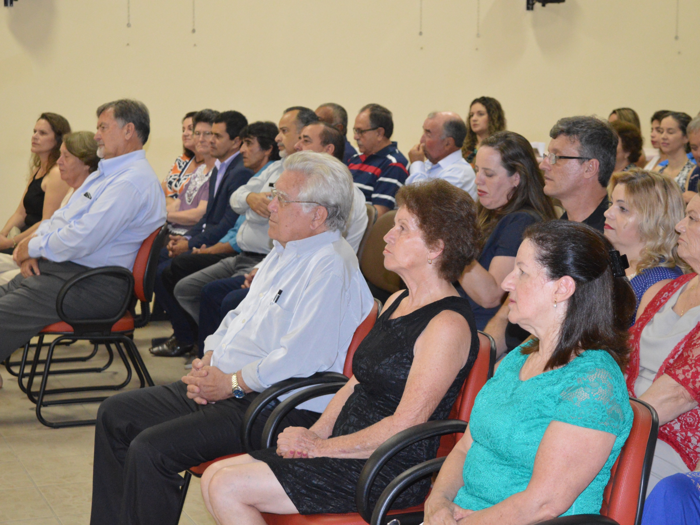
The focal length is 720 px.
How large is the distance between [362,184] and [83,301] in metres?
2.04

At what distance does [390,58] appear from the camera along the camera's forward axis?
7.50 metres

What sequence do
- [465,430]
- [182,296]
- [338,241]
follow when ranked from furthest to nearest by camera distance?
[182,296]
[338,241]
[465,430]

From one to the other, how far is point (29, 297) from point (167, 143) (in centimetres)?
380

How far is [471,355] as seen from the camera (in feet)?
6.26

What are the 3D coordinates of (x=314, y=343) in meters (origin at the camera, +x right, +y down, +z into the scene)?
(-0.11, 0.26, 2.31)

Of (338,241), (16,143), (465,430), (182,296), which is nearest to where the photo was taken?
(465,430)

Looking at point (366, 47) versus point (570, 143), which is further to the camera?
point (366, 47)

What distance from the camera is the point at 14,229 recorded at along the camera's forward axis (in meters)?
5.23

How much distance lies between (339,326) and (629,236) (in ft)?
3.37

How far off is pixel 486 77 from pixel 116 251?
5.14 meters

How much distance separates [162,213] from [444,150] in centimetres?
205

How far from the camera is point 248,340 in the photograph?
2459 millimetres

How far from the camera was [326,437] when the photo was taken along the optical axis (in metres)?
2.12

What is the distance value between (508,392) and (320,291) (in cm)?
95

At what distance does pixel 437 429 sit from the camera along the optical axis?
5.84 feet

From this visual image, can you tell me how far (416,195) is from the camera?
80.4 inches

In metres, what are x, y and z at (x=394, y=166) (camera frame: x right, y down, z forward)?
(0.30, -0.65, 4.89)

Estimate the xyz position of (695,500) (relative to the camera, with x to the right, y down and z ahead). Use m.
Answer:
(0.79, 0.55, 1.65)

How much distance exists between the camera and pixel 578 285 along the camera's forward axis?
1.47 metres

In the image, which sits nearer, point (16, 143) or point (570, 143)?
point (570, 143)

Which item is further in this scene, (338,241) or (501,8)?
(501,8)

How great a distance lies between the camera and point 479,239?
6.81 ft
